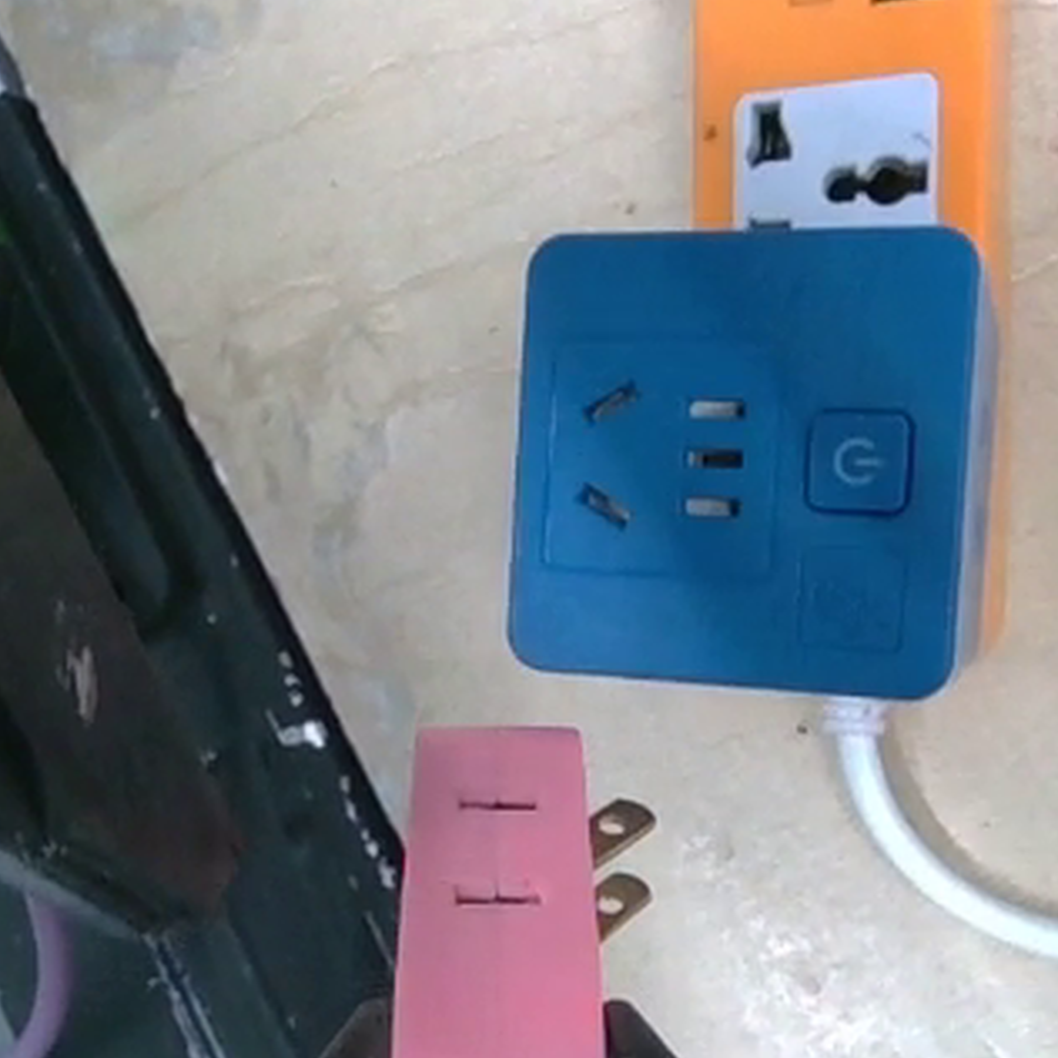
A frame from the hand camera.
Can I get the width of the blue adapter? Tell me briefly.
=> It's about 5.9 centimetres across.
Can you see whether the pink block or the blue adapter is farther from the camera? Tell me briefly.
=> The blue adapter is more distant.
